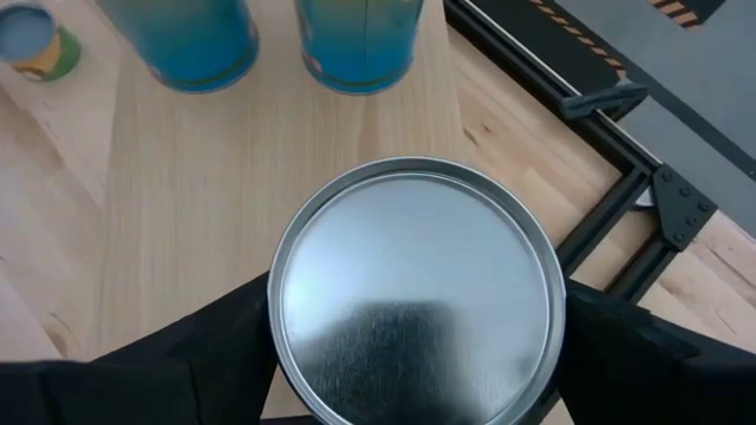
* **the can fingertip range:** 1.6 centimeters.
